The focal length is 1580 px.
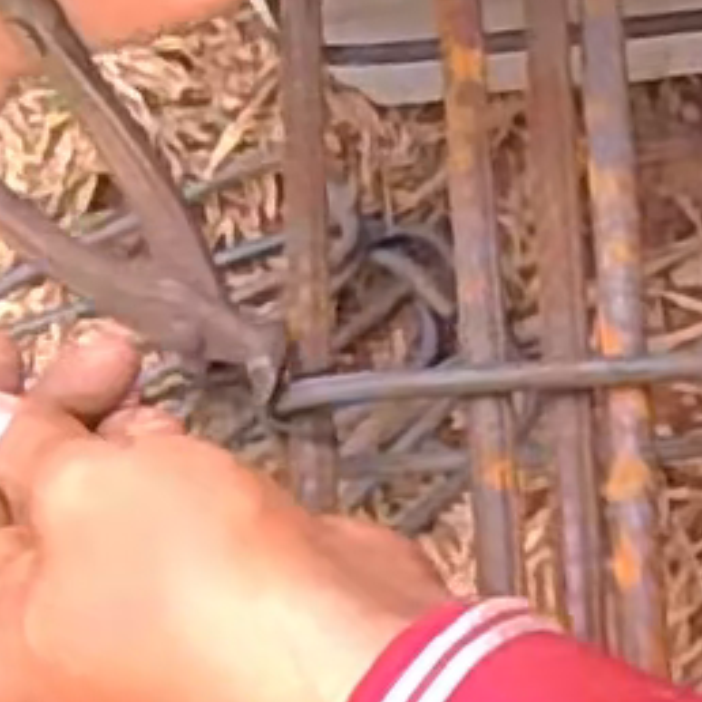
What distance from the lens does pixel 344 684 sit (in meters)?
0.29

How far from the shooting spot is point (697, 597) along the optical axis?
61.6 cm

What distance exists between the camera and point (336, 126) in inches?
26.11

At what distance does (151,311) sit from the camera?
40.2 cm

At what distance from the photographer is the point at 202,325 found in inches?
15.73

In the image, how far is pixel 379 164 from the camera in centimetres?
66.4

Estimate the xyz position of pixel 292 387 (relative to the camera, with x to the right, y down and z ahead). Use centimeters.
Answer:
(-1.5, 0.9, 40.8)

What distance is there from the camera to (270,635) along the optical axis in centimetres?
30.0

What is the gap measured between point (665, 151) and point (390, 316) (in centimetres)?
14.2

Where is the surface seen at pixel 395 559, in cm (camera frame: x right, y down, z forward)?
(0.9, 4.2, 32.7)

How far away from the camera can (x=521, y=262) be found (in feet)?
2.14

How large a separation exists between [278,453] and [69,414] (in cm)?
7.0

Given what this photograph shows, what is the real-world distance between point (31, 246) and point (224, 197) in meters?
0.26

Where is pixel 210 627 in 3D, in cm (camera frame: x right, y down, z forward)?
(-2.7, 5.2, 30.3)

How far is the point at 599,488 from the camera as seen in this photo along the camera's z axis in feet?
1.35
